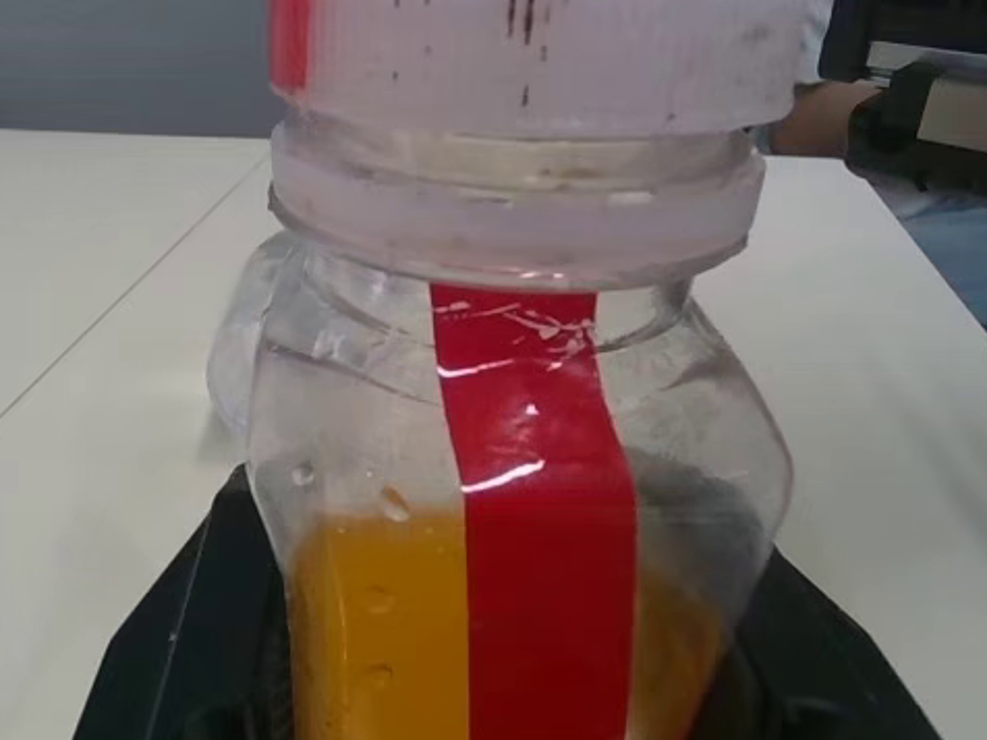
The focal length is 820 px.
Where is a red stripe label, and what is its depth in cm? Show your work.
Location: (542, 467)
Opposite edges: (470, 591), (636, 581)
Span in the image = √((636 - 470)² + (591 - 581)²) = 166 px
Physical span ≈ 1.2 cm
Distance = focal length × physical span / span in the image = 820 × 1.2 / 166 = 5.9 cm
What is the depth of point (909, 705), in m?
0.062
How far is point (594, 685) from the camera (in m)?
0.061
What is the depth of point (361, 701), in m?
0.063
